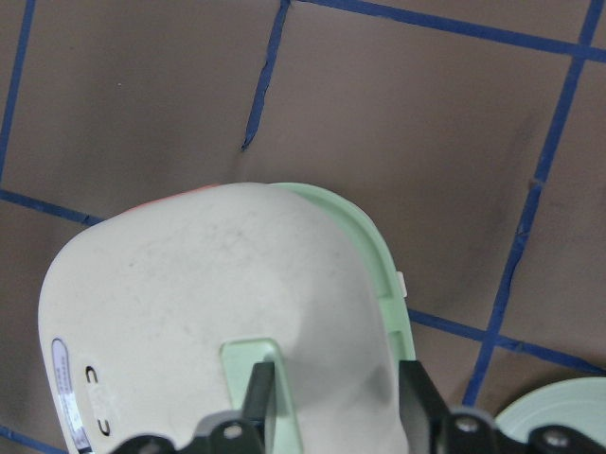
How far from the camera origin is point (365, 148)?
0.37 m

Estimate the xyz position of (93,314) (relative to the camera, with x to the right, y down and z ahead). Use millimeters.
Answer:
(-96, 40, 194)

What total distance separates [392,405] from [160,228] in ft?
0.38

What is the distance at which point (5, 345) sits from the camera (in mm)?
444

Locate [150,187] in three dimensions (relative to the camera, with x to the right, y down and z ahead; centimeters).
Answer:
(-14.8, -3.4, 40.8)

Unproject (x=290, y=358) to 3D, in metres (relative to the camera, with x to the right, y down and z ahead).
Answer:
(-0.007, 0.049, 0.158)

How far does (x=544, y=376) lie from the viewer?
0.36 metres

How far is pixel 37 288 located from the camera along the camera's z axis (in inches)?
17.08

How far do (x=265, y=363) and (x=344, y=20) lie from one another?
1.032ft

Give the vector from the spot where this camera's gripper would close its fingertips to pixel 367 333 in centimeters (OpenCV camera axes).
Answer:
(1.1, -2.0, 0.2)

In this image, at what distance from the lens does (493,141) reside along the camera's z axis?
356mm

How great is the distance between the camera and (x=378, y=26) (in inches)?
14.40

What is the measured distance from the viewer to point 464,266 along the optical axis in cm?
36.6

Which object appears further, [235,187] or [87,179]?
[87,179]

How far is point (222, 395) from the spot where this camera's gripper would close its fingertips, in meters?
0.05

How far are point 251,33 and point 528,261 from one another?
30.5 centimetres

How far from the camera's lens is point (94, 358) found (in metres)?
0.20

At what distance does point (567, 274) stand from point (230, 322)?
11.94 inches

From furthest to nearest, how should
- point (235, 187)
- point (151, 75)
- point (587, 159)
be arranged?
point (151, 75)
point (587, 159)
point (235, 187)

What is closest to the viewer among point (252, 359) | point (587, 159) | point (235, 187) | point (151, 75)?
point (252, 359)

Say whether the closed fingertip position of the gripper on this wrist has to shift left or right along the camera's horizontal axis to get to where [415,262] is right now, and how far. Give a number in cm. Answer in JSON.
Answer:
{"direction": "right", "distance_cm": 8.0}

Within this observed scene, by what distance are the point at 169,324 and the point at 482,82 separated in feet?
1.01

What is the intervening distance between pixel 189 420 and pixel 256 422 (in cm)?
7.7

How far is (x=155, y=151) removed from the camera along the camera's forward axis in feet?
1.33

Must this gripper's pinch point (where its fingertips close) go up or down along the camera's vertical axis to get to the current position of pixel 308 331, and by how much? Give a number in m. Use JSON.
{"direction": "up", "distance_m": 0.021}

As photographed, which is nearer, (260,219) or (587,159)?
(260,219)

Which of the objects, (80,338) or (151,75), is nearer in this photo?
(80,338)
